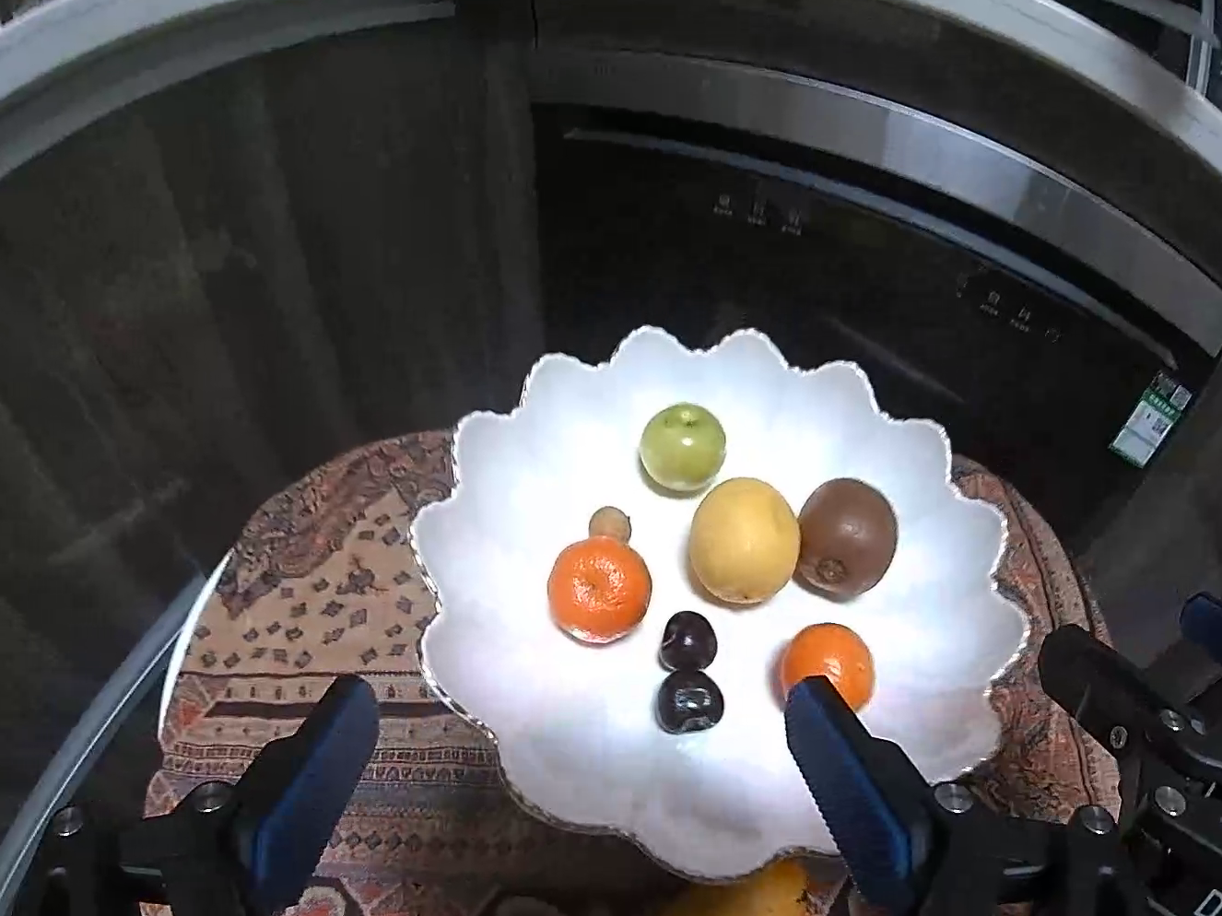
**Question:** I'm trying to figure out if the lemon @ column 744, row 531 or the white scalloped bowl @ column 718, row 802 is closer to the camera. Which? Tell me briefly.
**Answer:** The white scalloped bowl is nearer.

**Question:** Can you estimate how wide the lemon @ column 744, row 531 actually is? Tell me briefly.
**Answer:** Just about 2.0 inches.

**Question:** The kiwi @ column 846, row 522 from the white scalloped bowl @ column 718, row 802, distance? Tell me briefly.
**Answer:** Approximately 5.6 inches.

